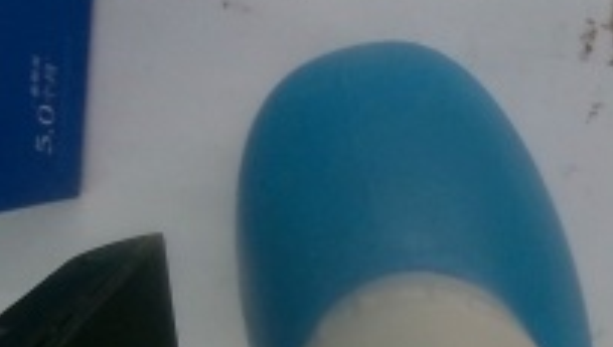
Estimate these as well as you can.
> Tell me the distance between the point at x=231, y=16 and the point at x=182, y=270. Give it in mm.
101
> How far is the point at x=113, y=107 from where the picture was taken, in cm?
26.9
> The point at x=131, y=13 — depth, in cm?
26.5
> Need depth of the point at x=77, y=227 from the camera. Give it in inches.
10.8
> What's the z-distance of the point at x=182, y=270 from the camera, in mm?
270
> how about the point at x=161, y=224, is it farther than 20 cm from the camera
yep
